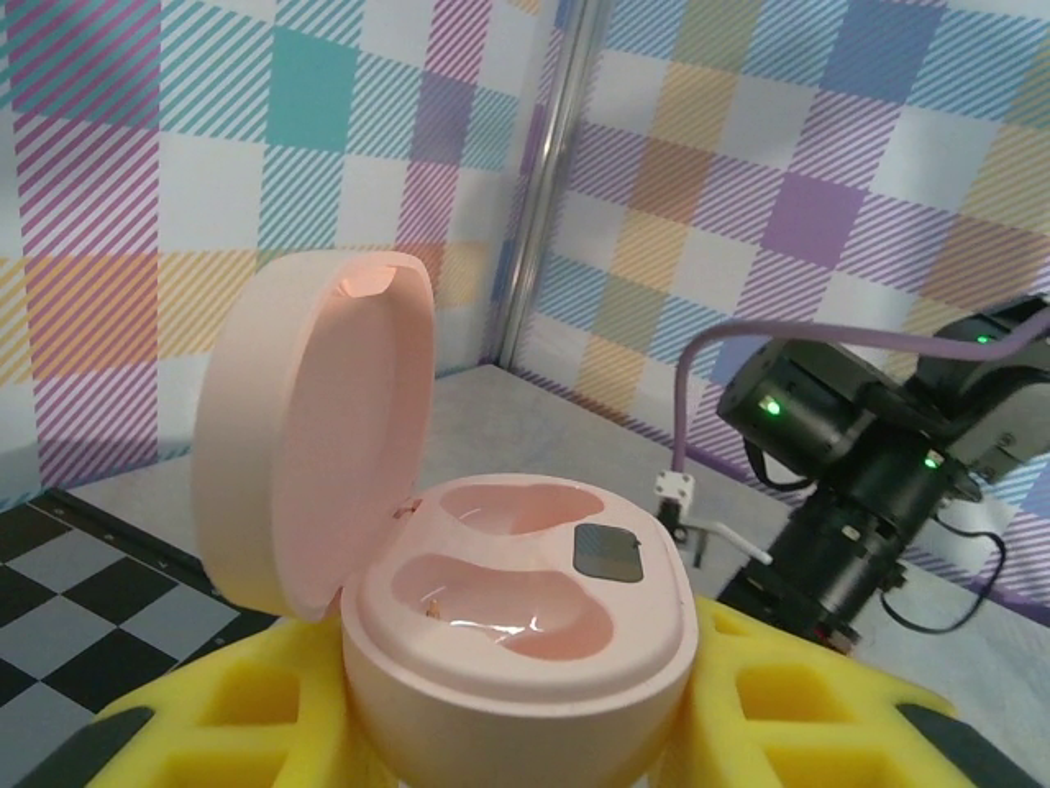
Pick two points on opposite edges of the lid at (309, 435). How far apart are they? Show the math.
Actual size ≈ 3.6 cm
Edges: (277, 612), (342, 254)
Size in pixels = √((342 - 277)² + (612 - 254)²) = 364 px
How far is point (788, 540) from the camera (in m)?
0.355
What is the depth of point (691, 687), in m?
0.064
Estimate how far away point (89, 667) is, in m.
0.299
